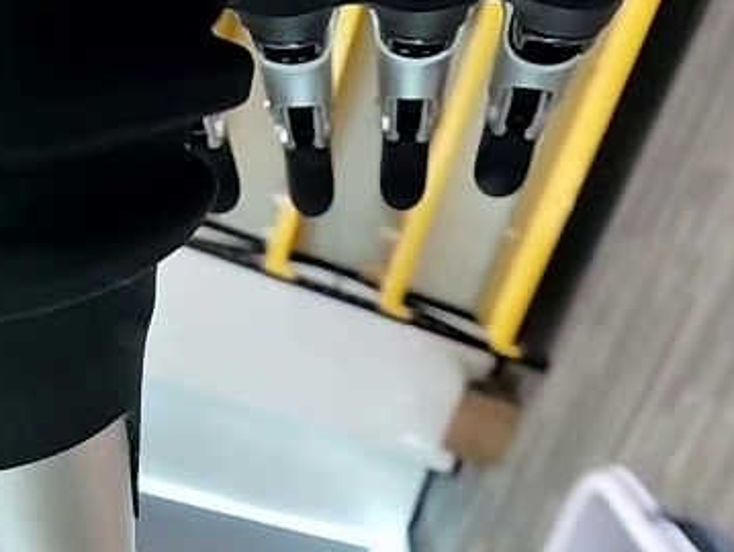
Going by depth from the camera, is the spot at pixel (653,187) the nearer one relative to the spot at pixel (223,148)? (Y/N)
N.
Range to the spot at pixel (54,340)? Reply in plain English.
The spot at pixel (54,340) sits about 8.4 cm away.
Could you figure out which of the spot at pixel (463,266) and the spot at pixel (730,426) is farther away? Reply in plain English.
Farther: the spot at pixel (463,266)
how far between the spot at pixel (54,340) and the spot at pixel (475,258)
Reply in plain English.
157.0 cm or so.
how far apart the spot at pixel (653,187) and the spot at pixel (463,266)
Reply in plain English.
About 51.3 cm, straight-line.
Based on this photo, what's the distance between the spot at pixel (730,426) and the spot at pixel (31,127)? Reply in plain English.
Around 95.9 cm, point to point.
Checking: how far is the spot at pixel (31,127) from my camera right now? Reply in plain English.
About 6.5 cm from the camera.
